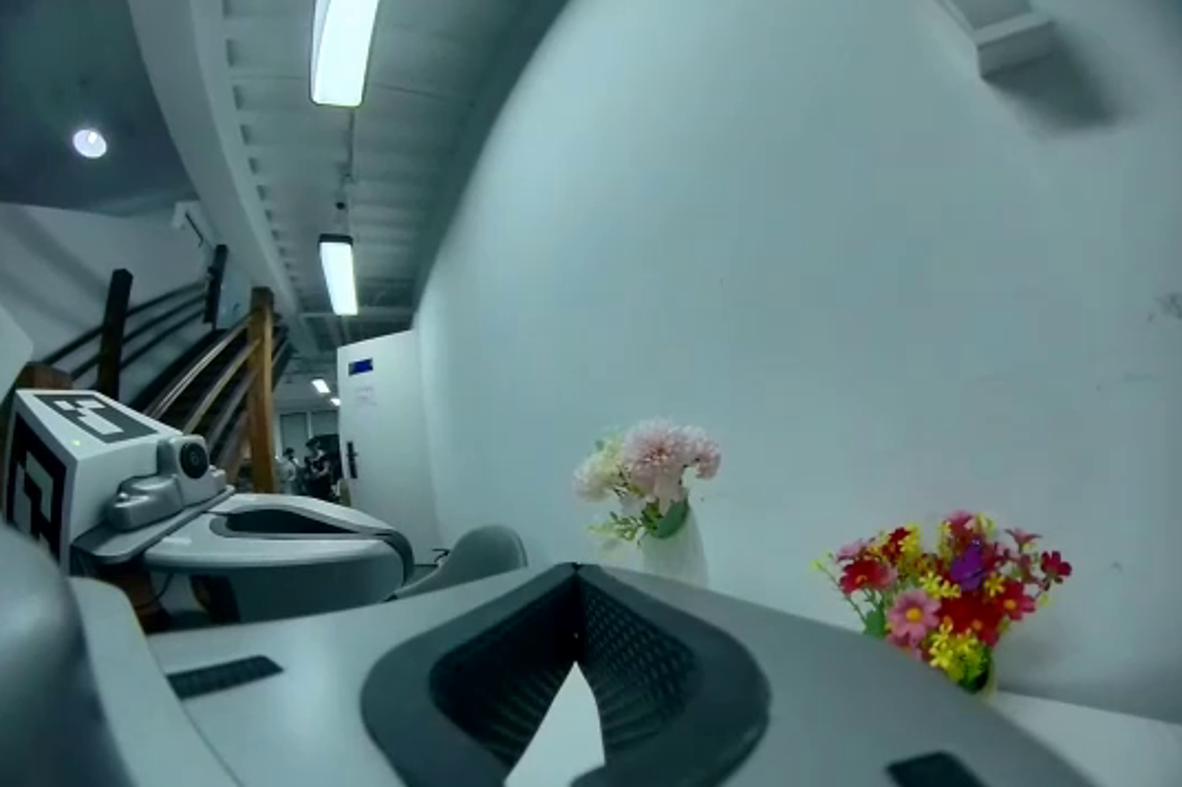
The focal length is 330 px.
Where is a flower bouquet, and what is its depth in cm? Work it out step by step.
Position in the image: (645, 464)
Endpoints: (604, 535), (674, 425)
Size in the image = √((674 − 604)² + (535 − 425)²) = 130 px
Real size ≈ 11.4 cm
Distance = focal length × real size ÷ size in the image = 330 × 11.4 ÷ 130 = 28.9 cm
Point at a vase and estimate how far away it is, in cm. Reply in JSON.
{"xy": [669, 554], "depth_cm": 31.3}
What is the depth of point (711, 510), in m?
0.417
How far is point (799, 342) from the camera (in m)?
0.309
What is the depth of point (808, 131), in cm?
25.6
